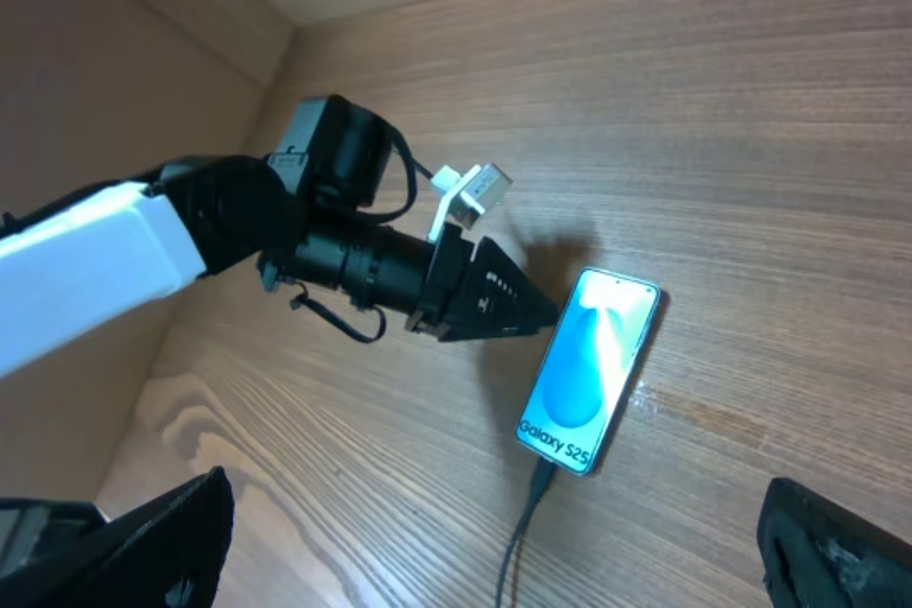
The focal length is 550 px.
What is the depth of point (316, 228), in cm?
35.6
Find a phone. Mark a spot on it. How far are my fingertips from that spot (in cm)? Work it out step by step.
Where the fingertips would meet: at (495, 503), depth ≈ 9.5 cm
Phone: at (608, 313), depth ≈ 40.9 cm
Forward = object depth - fingertip depth = 40.9 - 9.5 = 31.4 cm
Right of the fingertips ≈ 8.4 cm
Down from the fingertips ≈ -2.7 cm
Straight-line distance = sqrt(forward^2 + right^2 + down^2) = sqrt(31.4^2 + 8.4^2 + (-2.7)^2) = 32.6 cm
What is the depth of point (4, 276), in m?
0.239
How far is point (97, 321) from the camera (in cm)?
26.7
